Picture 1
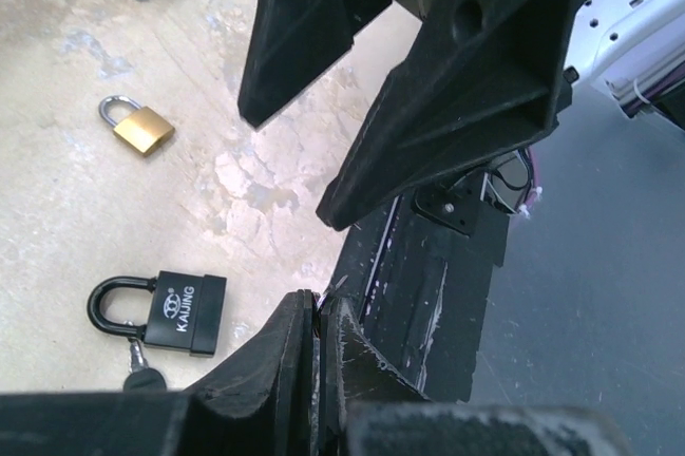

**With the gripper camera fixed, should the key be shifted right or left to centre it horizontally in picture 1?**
right

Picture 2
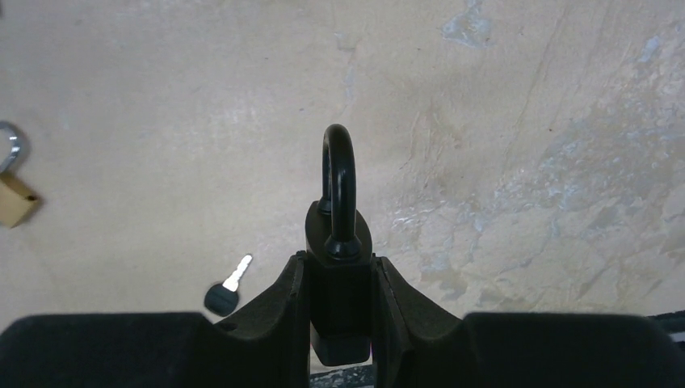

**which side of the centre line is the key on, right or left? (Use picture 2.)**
left

